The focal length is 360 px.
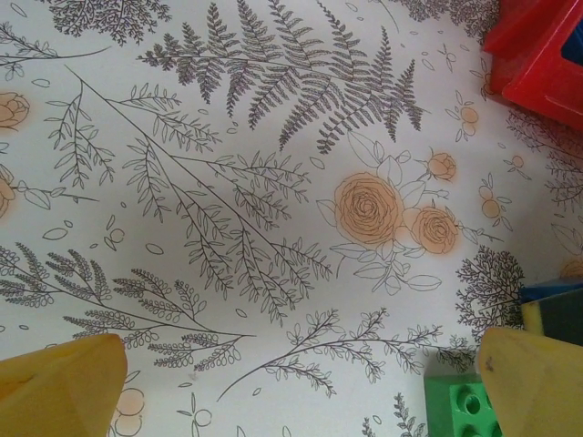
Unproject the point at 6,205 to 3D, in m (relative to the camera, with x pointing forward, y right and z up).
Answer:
(0.145, -0.119, 0.006)

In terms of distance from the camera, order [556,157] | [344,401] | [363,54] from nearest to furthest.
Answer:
[344,401], [363,54], [556,157]

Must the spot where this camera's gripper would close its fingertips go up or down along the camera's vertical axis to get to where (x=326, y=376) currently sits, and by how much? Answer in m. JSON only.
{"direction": "down", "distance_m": 0.038}

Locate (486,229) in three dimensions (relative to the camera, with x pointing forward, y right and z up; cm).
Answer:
(20.5, 11.2, -0.6)

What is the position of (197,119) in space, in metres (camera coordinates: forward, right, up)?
(0.175, -0.048, 0.049)

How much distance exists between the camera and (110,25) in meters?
0.17

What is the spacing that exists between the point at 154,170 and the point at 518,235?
0.21m

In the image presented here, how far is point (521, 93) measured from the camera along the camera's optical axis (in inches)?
7.77

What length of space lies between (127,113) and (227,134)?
0.154 feet

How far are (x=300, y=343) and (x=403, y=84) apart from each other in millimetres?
162

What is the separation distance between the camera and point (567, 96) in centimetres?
19.8

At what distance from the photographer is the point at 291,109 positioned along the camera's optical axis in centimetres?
19.1

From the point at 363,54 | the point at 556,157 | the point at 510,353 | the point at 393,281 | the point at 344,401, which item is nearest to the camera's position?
the point at 510,353

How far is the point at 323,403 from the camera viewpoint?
0.16 metres

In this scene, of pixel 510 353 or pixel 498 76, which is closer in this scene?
pixel 510 353

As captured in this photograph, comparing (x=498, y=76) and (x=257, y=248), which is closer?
(x=257, y=248)

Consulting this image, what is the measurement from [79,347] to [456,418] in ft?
0.49

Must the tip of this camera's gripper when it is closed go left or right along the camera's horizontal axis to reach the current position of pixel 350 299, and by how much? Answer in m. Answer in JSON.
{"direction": "right", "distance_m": 0.025}

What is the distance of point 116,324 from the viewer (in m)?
0.14

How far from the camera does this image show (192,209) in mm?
164

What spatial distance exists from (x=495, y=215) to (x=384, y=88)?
0.10 metres

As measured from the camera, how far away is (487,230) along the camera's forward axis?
0.20 metres

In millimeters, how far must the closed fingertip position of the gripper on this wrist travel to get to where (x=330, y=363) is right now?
78

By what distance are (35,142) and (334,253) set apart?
14.5 centimetres

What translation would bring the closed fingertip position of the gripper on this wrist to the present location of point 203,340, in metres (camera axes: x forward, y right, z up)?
(0.058, -0.041, -0.018)

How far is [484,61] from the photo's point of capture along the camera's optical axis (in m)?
0.24

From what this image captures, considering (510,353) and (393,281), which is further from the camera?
(393,281)
